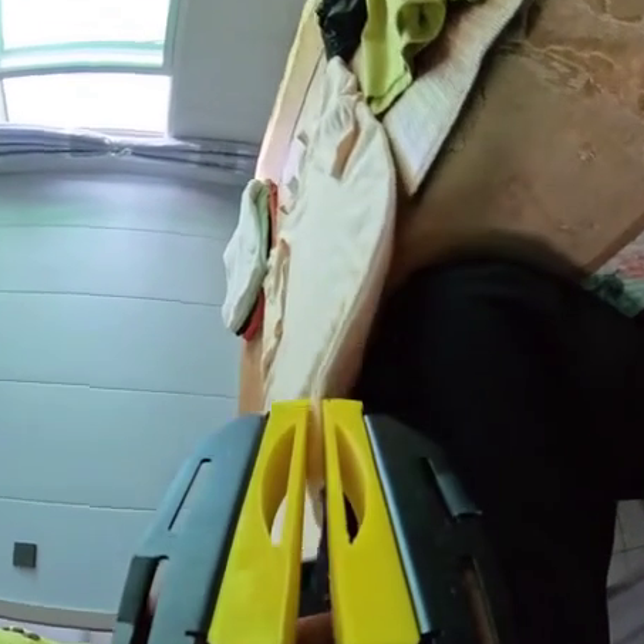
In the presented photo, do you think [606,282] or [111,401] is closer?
[606,282]

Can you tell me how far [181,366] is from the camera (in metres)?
2.37

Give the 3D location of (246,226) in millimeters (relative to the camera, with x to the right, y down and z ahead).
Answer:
(-282, -370, 1507)

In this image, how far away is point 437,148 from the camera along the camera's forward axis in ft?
1.17

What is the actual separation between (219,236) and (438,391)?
2.99 m

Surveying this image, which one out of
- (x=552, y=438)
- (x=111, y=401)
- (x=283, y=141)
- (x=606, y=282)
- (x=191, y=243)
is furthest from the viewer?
(x=191, y=243)

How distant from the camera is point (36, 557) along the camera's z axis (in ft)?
4.86

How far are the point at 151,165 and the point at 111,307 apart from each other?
139.9cm

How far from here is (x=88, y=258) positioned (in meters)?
2.63

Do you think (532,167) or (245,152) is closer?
(532,167)

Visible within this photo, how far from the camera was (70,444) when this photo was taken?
74.73 inches

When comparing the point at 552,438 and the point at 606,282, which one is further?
the point at 606,282

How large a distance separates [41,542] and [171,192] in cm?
274.8

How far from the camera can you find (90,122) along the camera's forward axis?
9.616 feet

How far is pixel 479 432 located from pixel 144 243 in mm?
3021

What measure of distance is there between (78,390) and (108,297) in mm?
696

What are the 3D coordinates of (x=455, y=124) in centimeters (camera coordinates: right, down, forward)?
(11.9, -18.6, 33.9)

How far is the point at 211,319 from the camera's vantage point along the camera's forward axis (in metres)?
2.62

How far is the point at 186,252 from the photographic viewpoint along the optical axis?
2885 millimetres

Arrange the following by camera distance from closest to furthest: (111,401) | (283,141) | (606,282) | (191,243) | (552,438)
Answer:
(552,438)
(606,282)
(283,141)
(111,401)
(191,243)

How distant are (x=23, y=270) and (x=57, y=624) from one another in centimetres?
233.8

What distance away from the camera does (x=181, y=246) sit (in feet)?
9.51

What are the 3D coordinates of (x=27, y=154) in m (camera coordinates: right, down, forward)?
(-2.438, -1.588, 2.764)
